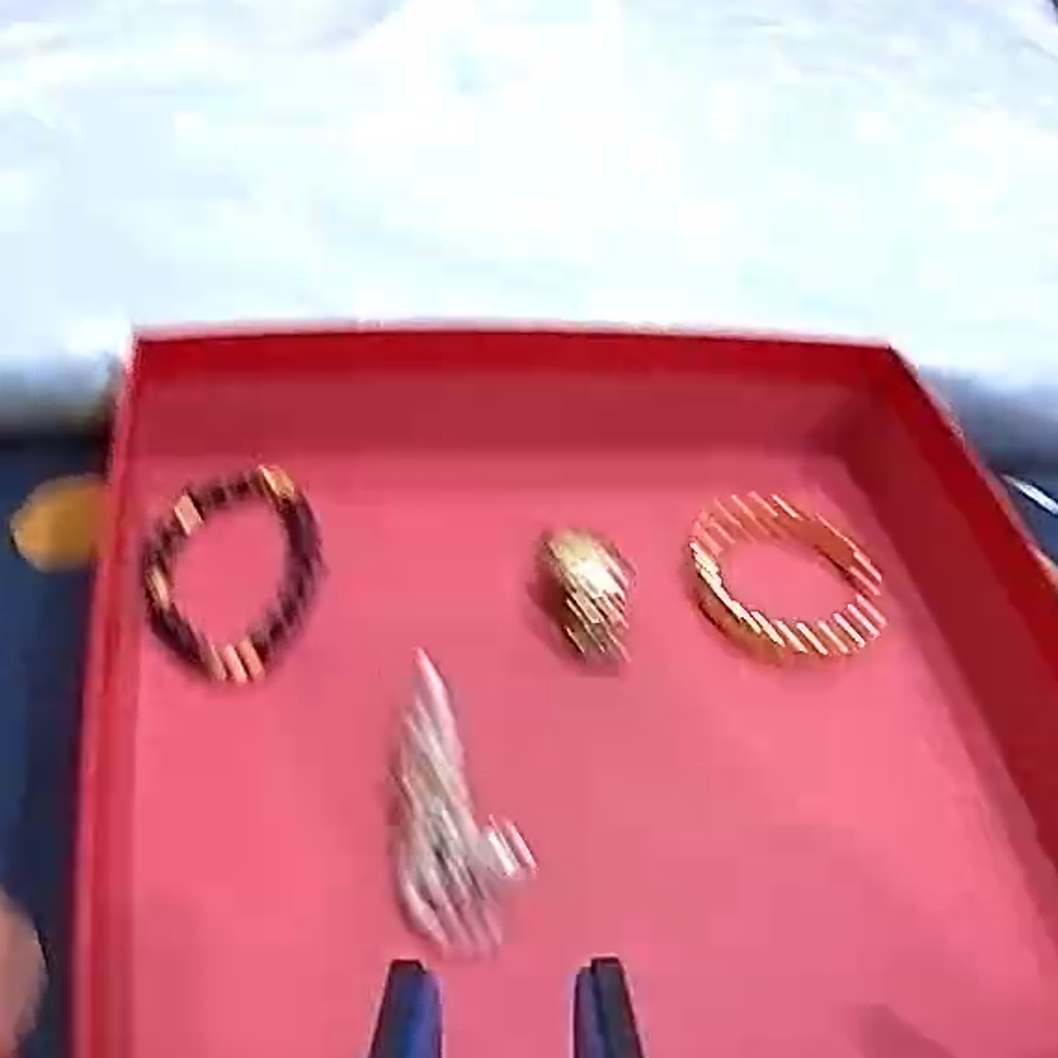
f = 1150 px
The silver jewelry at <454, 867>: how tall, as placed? approximately 18 mm
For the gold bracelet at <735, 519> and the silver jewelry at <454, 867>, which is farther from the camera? the gold bracelet
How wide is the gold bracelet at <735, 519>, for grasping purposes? approximately 65 mm
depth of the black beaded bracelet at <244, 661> approximately 290 mm
